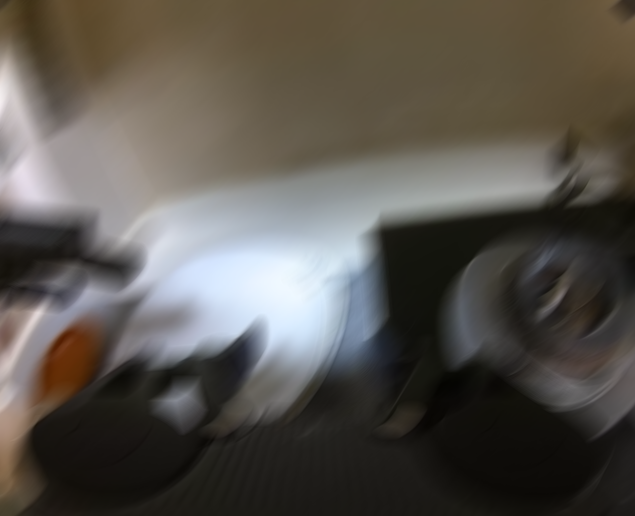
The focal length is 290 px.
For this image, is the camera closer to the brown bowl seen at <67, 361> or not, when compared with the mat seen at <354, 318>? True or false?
False
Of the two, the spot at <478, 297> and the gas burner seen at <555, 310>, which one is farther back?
spot at <478, 297>
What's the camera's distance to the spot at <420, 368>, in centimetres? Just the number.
7.9
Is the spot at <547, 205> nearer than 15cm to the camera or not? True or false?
False
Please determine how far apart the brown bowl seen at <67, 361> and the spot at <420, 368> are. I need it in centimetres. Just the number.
41.6
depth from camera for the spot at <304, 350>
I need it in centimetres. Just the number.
21.3
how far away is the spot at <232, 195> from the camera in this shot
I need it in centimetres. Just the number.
42.3
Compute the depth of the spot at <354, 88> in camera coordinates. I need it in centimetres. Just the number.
32.2
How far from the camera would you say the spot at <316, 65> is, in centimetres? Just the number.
30.6
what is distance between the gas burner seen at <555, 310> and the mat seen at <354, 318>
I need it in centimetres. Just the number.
15.9
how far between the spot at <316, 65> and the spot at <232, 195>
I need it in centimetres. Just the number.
22.0
